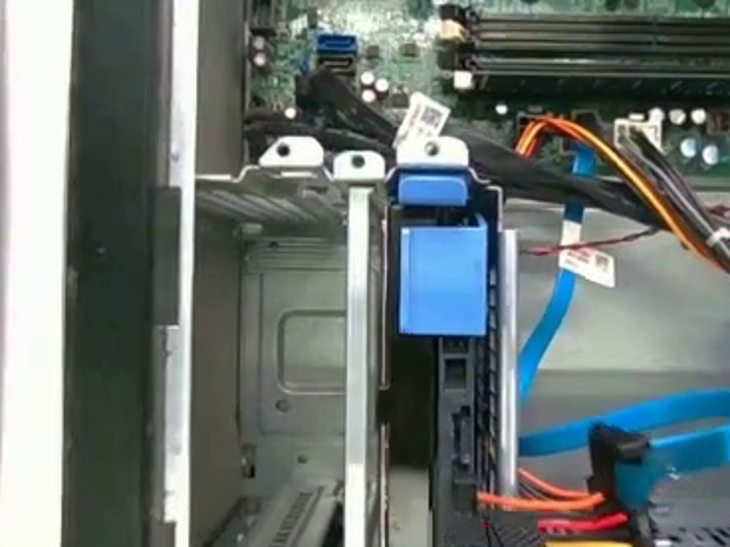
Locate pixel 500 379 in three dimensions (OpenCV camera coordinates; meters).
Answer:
(0.035, 0.027, 0.201)

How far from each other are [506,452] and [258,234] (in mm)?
184

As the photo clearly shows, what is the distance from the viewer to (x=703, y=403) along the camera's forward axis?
216mm

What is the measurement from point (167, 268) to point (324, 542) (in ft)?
0.423

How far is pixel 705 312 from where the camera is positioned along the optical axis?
0.341 metres

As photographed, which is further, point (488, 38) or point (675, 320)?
point (675, 320)

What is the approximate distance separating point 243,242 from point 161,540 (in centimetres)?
18.0

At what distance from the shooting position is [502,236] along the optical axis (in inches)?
7.88

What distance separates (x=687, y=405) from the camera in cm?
22.0

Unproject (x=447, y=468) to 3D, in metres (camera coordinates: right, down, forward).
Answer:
(0.021, 0.048, 0.195)

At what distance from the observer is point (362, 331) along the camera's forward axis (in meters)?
0.195

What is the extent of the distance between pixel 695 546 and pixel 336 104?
0.736 feet

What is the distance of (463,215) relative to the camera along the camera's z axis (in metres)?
0.200

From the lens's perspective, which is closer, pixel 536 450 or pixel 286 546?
pixel 536 450

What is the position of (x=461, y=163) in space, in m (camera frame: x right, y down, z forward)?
(0.024, -0.027, 0.189)

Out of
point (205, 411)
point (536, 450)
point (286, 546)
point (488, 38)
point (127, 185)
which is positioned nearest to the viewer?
point (127, 185)

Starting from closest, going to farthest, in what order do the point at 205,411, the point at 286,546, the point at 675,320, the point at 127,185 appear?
the point at 127,185, the point at 286,546, the point at 205,411, the point at 675,320

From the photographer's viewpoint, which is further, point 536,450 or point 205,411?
point 205,411

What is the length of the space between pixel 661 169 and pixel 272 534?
190 mm

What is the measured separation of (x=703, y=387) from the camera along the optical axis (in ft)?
1.123

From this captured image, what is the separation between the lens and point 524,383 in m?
0.275

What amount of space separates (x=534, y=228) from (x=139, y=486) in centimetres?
21.1

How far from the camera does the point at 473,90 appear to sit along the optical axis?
1.069ft
